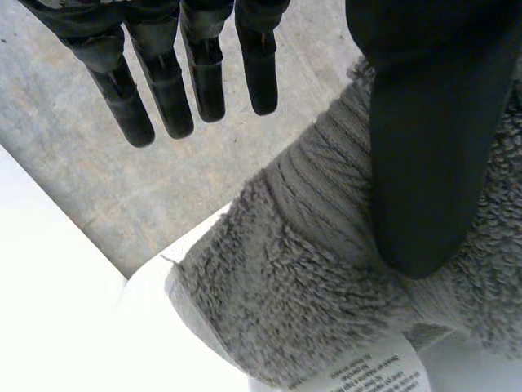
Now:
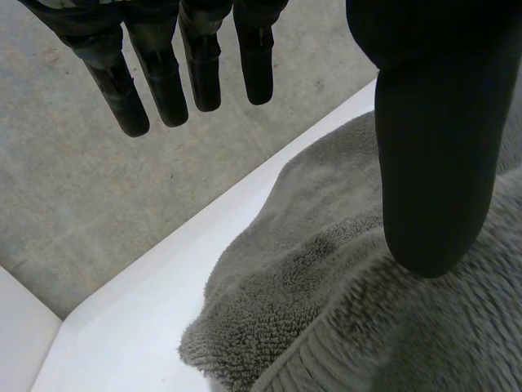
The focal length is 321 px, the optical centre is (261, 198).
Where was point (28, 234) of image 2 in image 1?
[97, 194]
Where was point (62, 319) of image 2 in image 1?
[127, 278]
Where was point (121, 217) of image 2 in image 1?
[184, 181]
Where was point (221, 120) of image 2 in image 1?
[289, 81]
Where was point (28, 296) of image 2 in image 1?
[97, 254]
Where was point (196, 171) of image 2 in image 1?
[260, 135]
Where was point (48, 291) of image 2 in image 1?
[114, 250]
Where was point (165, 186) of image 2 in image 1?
[229, 151]
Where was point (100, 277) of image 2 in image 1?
[162, 240]
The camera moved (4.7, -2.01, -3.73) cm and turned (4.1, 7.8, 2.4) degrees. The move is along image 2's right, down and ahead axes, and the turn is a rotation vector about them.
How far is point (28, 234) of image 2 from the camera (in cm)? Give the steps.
Match in image 1: (97, 194)
Lens distortion: small
Without the rotation = (97, 194) rotated by (-4.1, -7.8, -2.4) degrees = (37, 226)
Parallax in x = 37 - 28 = 9 px, too small to triangulate
Depth ≈ 62.1 cm
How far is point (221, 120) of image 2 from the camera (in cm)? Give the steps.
Match in image 1: (289, 81)
Lens distortion: small
Without the rotation = (289, 81) rotated by (-4.1, -7.8, -2.4) degrees = (241, 106)
Parallax in x = 241 - 221 = 20 px
Pixels from centre = 241 - 261 = -20 px
Depth = (focal length * move right - pixels from centre * move ahead) / parallax = (321 * 4.7 - (-20) * (-3.73)) / 20 = (1508.7 - 74.6) / 20 = 1434.1 / 20 = 71.7 cm
